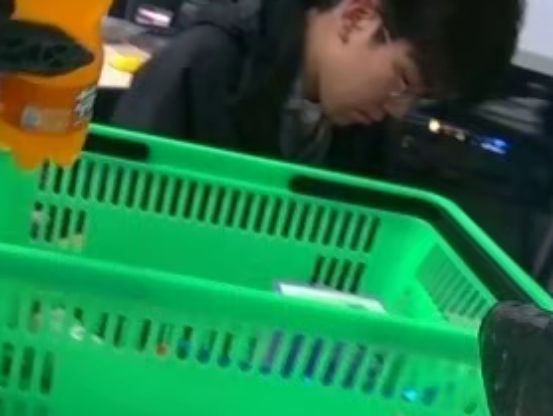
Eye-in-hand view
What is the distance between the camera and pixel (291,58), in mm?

986

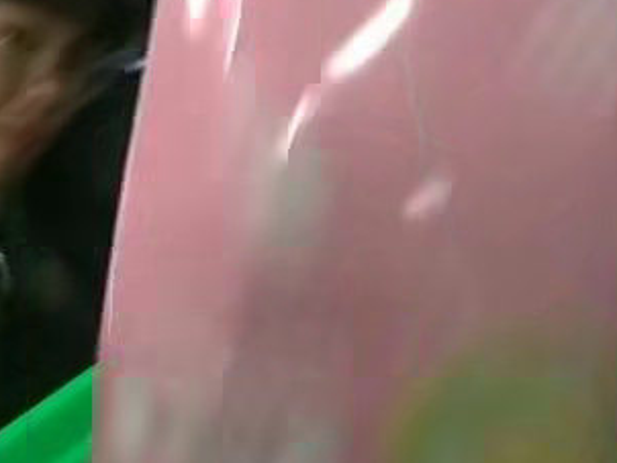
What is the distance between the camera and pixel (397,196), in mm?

68

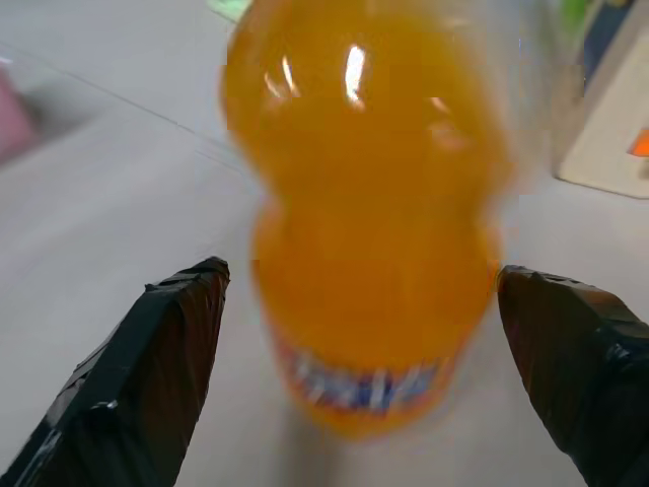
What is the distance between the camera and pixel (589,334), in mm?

67

